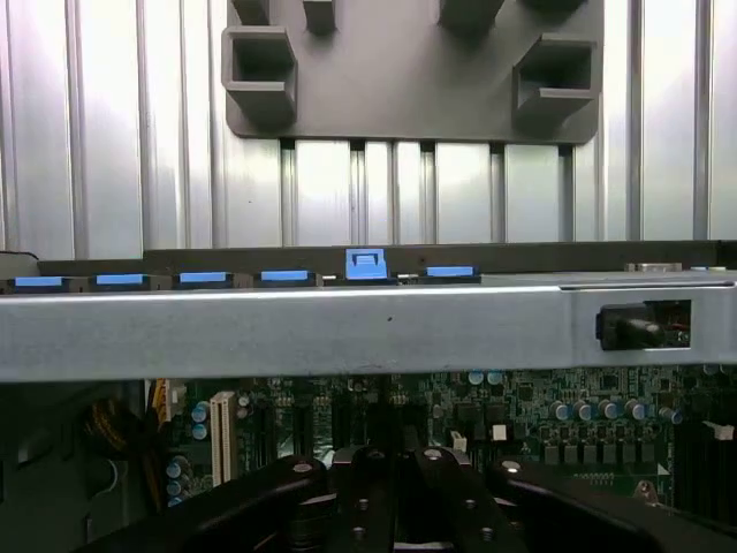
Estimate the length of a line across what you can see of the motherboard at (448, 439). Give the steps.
Physical span ≈ 27.5 cm
Endpoints: (168, 445), (677, 435)
Span in the image = sqrt((677 - 168)^2 + (445 - 435)^2) = 509 px
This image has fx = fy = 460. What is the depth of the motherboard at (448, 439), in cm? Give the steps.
Distance = focal length * physical span / span in the image = 460 * 27.5 / 509 = 24.9 cm
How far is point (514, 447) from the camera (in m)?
0.241
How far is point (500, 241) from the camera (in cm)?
25.7
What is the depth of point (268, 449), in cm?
24.1
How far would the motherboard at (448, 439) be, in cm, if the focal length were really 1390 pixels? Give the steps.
Distance = focal length * physical span / span in the image = 1390 * 27.5 / 509 = 75.1 cm
